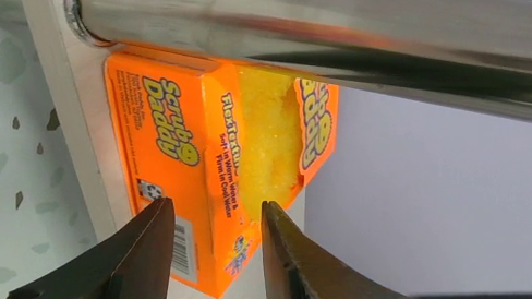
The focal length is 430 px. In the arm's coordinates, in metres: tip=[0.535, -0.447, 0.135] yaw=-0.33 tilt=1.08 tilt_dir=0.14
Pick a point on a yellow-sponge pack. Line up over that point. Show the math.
Yellow-sponge pack: pixel (218, 135)
Spot straight below the gripper: (170, 193)
Offset right in the image ≈ 0.005 m
Offset up in the image ≈ 0.025 m
Image right, in the arm's axes = (cos(yaw), sin(yaw)) = (cos(-0.33), sin(-0.33)) = (0.946, -0.324)
Image up, in the arm's axes = (-sin(yaw), cos(yaw)) = (0.324, 0.946)
Move = offset right × image right + offset up × image up = 0.005 × (0.946, -0.324) + 0.025 × (0.324, 0.946) = (0.013, 0.022) m
New position = tip + move = (0.535, -0.447) + (0.013, 0.022) = (0.548, -0.425) m
Distance to move = √(0.013² + 0.022²) = 0.026 m
Lined up to begin with (within 0.02 m)? 0.026 ≥ 0.02, so no
